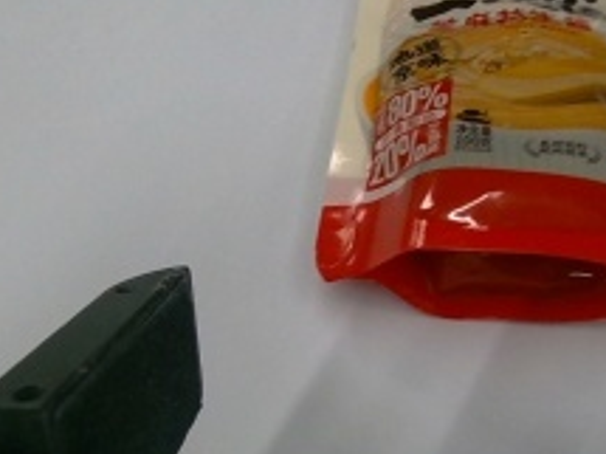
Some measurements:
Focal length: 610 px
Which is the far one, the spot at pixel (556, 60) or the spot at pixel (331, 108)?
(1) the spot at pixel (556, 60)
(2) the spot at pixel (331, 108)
2
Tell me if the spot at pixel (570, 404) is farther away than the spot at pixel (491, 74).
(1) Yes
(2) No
2
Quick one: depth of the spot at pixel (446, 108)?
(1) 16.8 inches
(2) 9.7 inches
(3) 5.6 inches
3
